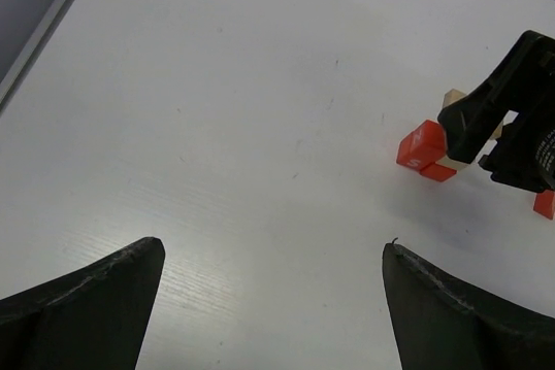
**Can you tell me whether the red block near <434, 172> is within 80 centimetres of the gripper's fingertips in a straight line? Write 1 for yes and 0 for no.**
1

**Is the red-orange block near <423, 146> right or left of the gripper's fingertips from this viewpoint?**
right

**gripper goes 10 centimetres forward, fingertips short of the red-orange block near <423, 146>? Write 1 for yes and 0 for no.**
1

